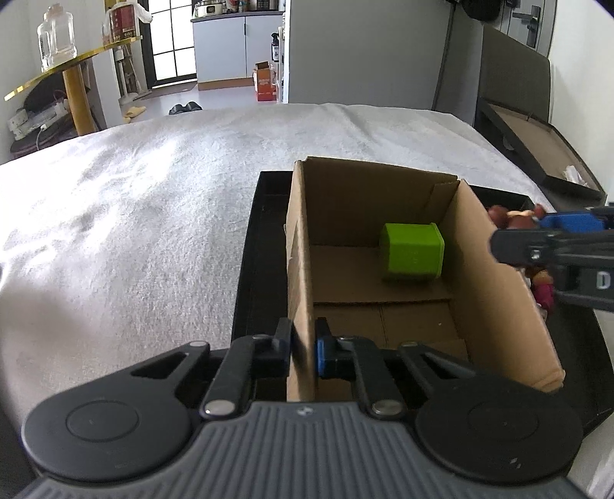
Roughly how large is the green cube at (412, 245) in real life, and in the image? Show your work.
Physical size ≈ 4.4 cm
Edges: (412, 223), (412, 280)
Size in pixels = 280 - 223 = 57 px
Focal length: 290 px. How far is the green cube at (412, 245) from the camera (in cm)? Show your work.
Depth = focal length · physical size / size in pixels = 290 · 4.4 / 57 = 22.4 cm
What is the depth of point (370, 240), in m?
0.242
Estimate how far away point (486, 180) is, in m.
0.399
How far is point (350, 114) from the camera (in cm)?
55.2
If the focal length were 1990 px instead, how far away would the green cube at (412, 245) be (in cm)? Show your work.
Depth = focal length · physical size / size in pixels = 1990 · 4.4 / 57 = 153.6 cm
